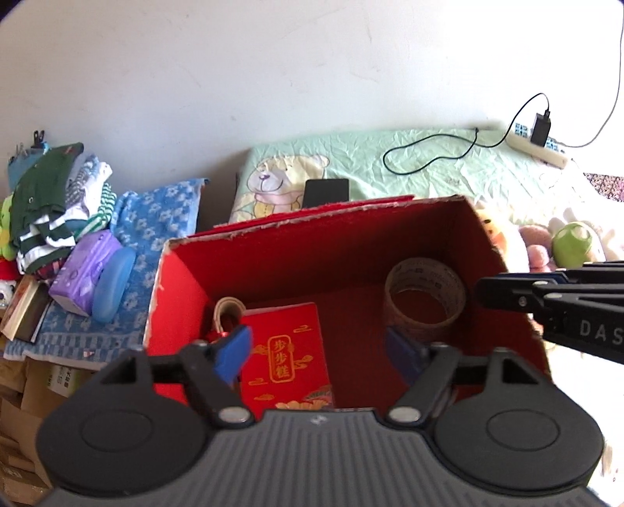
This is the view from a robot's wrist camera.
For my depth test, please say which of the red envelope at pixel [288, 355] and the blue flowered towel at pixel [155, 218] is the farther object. The blue flowered towel
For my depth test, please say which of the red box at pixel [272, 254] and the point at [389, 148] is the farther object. The point at [389, 148]
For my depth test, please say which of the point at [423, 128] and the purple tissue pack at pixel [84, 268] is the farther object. The point at [423, 128]
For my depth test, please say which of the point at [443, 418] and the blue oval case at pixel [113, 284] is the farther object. The blue oval case at pixel [113, 284]
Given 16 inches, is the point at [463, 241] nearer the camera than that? Yes
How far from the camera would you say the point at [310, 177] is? Approximately 50.5 centimeters
